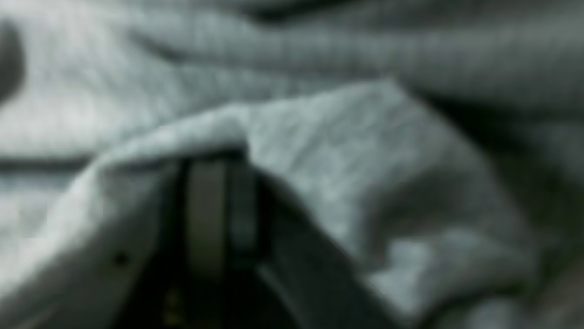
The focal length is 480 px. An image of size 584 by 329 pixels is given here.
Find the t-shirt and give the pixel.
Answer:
(373, 165)

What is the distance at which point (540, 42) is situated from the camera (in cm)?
10.7

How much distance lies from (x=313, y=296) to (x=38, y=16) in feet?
0.338

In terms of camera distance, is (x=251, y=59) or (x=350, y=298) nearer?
(x=350, y=298)

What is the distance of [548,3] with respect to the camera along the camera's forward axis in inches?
4.35

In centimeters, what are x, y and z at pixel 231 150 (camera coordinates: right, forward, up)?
(-1.4, 10.9, 0.3)

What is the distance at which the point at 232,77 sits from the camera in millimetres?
117

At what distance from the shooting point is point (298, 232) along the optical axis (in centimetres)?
8.9

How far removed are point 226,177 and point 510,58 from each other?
0.062 m

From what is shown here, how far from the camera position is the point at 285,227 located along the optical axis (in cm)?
9.1

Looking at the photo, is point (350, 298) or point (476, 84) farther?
point (476, 84)

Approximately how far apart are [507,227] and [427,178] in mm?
20

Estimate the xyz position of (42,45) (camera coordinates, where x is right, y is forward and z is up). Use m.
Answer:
(-0.065, 0.121, 0.031)

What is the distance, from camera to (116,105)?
4.61 inches

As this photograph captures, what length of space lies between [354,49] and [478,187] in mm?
40

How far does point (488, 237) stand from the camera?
0.105 meters

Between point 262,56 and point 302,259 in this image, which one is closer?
point 302,259

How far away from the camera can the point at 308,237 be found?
0.088 metres
